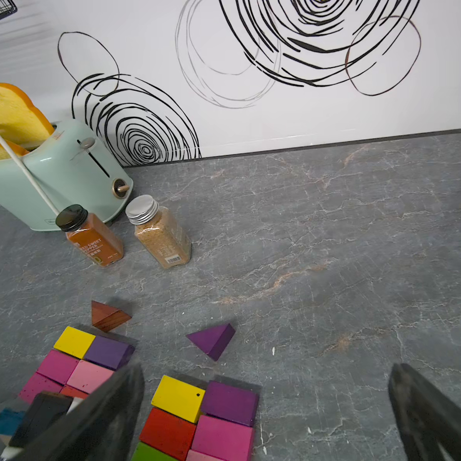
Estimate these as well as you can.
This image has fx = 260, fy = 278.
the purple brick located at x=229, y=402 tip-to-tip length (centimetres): 6.2
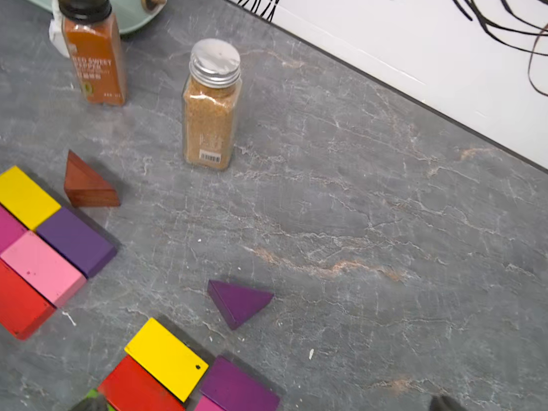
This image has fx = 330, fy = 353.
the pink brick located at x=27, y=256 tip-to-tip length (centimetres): 6.5
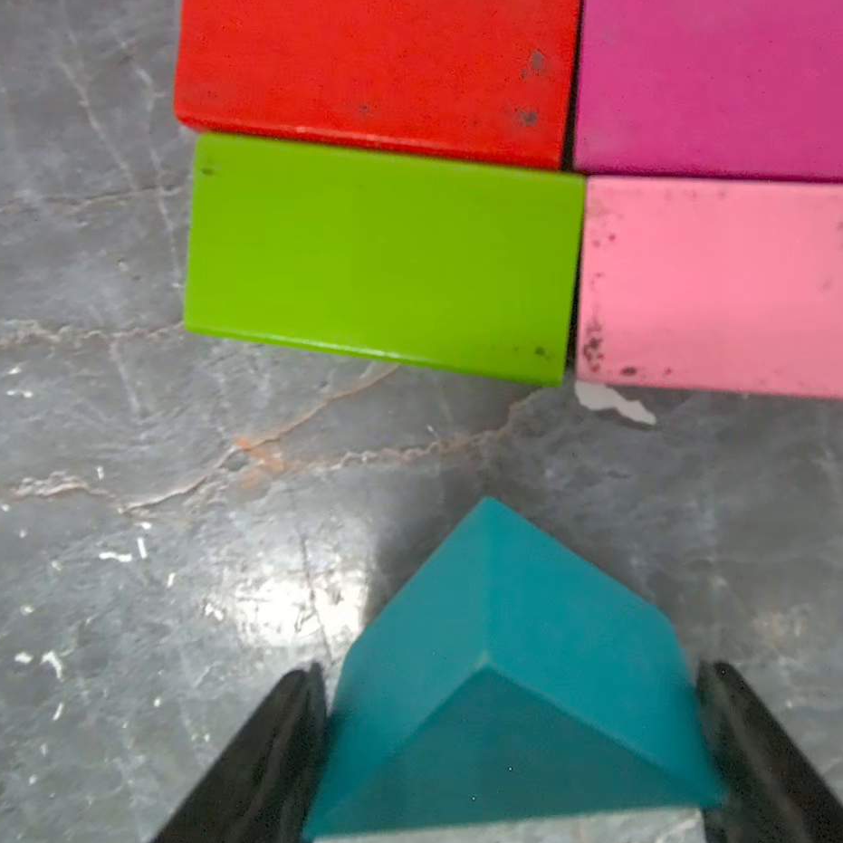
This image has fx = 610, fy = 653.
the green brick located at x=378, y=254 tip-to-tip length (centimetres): 6.0
